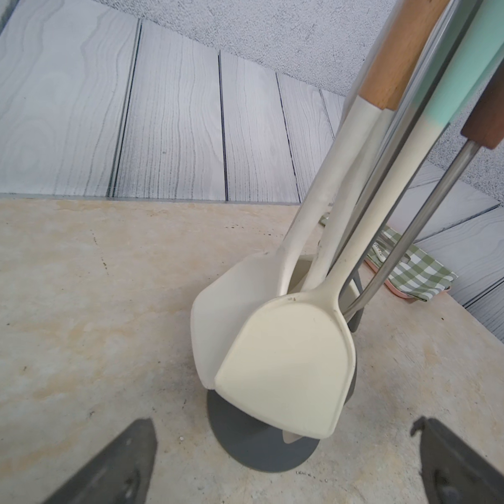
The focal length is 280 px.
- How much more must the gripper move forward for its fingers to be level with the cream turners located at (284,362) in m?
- 0.09 m
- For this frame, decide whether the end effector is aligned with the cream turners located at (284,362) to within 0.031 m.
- No
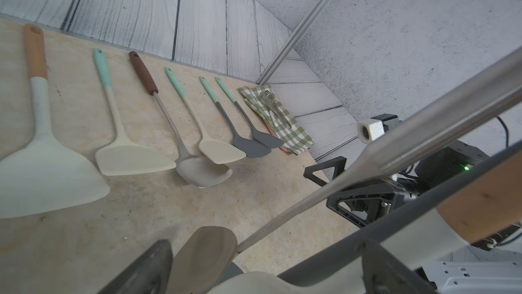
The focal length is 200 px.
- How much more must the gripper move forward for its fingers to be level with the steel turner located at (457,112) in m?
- 0.03 m
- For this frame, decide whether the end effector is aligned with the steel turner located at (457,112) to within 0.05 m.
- No
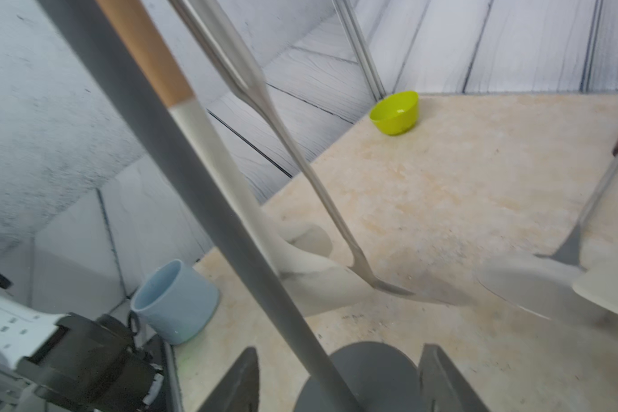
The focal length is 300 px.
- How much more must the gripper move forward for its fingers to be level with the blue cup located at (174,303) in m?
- 0.26 m
